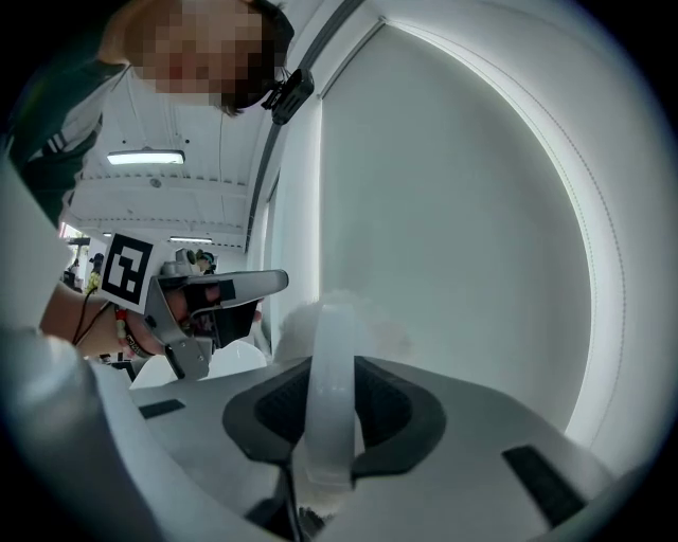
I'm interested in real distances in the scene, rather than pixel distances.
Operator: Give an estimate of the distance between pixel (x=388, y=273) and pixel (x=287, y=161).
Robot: 0.85 m
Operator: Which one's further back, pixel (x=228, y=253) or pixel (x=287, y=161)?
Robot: pixel (x=228, y=253)
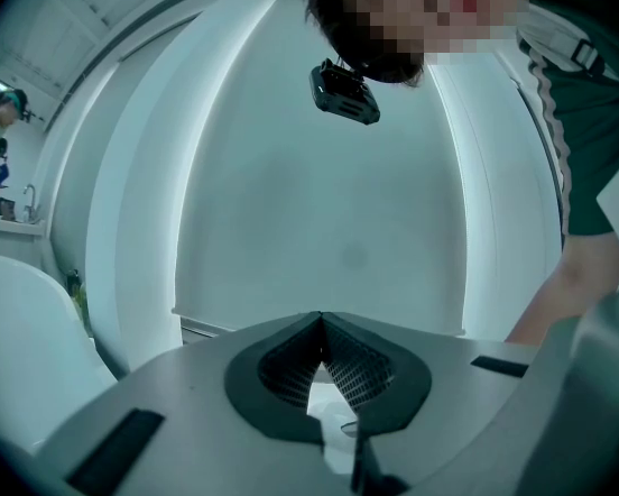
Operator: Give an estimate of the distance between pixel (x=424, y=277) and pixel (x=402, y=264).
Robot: 0.07 m
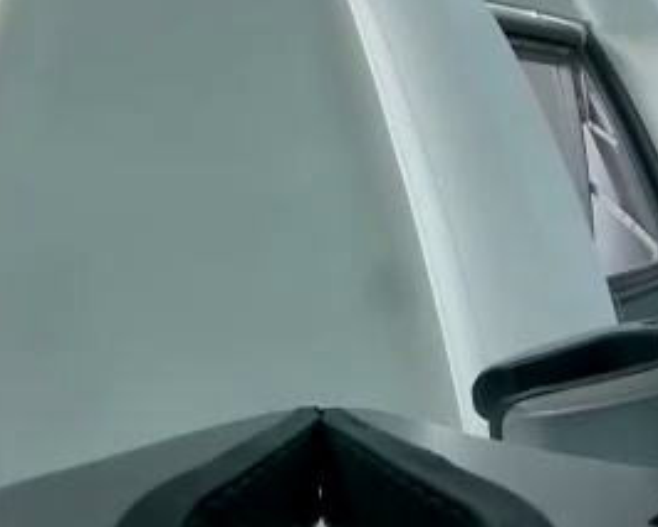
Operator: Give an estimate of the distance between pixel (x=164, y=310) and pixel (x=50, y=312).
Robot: 0.16 m
